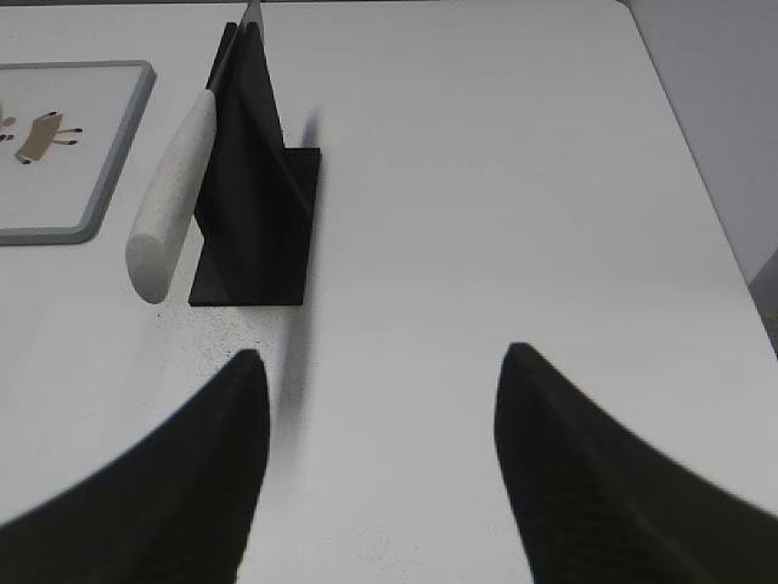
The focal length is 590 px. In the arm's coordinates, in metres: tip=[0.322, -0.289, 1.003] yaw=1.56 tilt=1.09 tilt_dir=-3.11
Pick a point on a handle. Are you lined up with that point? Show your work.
Handle: pixel (173, 195)
Spot straight below the gripper: below the picture
Error right in the picture ≈ -0.101 m
Error up in the picture ≈ 0.143 m
Picture right, in the arm's axes = (cos(yaw), sin(yaw)) = (cos(1.56), sin(1.56)) = (0.011, 1.000)
Picture up, in the arm's axes = (-sin(yaw), cos(yaw)) = (-1.000, 0.011)
Move = error right × picture right + error up × picture up = -0.101 × (0.011, 1.000) + 0.143 × (-1.000, 0.011) = (-0.144, -0.099) m
Target = tip + move = (0.322, -0.289) + (-0.144, -0.099) = (0.178, -0.388) m
Length of the move = √((-0.144)² + (-0.099)²) = 0.175 m
Lined up (within 0.02 m)? 0.175 ≥ 0.02, so no
